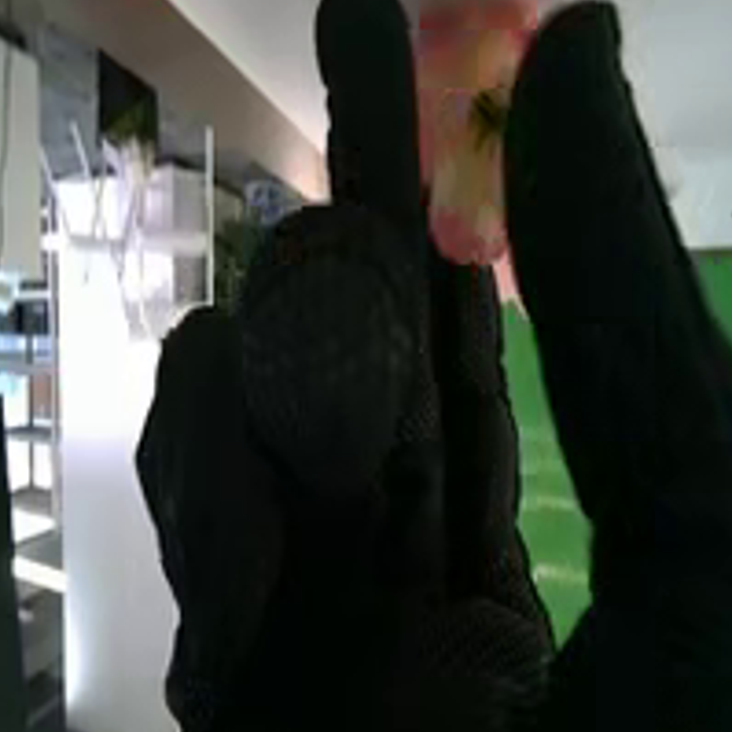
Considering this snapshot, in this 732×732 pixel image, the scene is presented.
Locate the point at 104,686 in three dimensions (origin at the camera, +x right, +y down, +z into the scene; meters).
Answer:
(-1.778, 1.226, 2.774)

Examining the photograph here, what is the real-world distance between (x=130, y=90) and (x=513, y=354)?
1.57 m

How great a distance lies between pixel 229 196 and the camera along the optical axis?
3.00 m

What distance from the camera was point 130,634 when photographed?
2725 millimetres

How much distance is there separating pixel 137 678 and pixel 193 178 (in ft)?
6.23

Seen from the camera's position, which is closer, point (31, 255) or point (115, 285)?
point (31, 255)

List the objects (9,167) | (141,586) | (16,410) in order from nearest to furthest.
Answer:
(9,167) < (141,586) < (16,410)

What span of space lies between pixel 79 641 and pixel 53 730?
43.7cm

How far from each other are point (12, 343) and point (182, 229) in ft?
7.17

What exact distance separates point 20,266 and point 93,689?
1.86 meters

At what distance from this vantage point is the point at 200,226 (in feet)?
8.86

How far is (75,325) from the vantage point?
281.7 cm

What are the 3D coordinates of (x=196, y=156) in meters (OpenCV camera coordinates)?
(-1.105, -0.770, 2.713)

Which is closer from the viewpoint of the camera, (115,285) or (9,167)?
(9,167)

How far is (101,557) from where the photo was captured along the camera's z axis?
2780 millimetres

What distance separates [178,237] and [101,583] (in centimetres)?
143.2

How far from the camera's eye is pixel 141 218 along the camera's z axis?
2648 millimetres

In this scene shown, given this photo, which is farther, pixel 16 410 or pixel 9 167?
pixel 16 410

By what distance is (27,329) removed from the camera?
3.59 m

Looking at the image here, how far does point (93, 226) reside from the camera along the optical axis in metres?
2.72

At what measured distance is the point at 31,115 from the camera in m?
1.81

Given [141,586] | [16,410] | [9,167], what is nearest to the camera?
[9,167]

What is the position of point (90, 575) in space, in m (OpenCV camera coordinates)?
(-1.890, 0.809, 2.801)
